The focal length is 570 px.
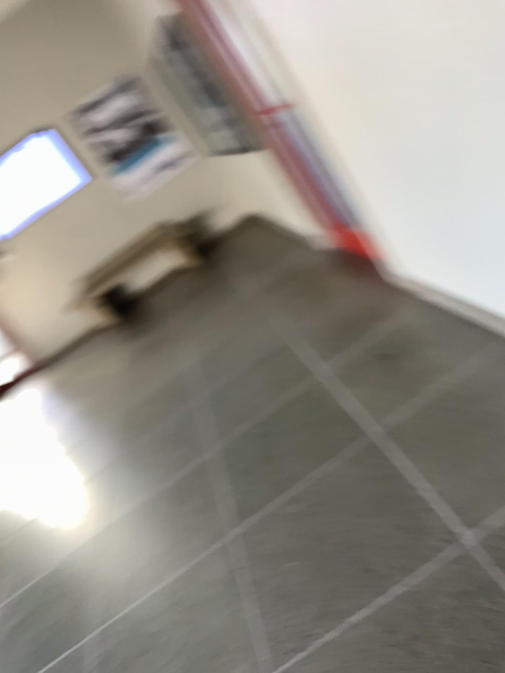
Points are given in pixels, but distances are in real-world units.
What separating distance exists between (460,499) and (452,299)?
1.04 m

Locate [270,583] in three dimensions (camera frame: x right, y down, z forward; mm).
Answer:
(59, 834, 1900)

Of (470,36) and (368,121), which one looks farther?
(368,121)

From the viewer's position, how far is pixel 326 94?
7.41 feet

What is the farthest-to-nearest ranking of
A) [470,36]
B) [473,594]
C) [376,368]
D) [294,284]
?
[294,284] > [376,368] > [473,594] > [470,36]

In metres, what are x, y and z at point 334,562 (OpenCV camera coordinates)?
(0.26, 0.73, 1.81)

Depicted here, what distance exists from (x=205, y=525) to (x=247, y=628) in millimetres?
623

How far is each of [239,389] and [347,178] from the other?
1.30m

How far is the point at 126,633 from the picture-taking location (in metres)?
2.14

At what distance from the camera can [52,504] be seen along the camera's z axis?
3512 millimetres

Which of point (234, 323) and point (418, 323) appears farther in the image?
point (234, 323)

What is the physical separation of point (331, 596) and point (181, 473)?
132 cm

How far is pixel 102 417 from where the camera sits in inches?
171

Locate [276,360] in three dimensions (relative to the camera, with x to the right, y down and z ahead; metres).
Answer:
(0.13, 0.15, 3.27)

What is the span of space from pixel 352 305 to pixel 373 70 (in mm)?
1642

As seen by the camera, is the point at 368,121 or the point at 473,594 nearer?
the point at 473,594

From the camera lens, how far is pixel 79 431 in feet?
14.5

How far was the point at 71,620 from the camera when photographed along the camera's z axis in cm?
243

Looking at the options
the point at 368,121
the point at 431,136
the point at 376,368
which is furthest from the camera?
the point at 376,368

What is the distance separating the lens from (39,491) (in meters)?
3.80

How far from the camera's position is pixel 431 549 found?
1.64 m

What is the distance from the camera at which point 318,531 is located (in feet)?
6.46

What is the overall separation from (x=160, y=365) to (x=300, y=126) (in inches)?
90.9
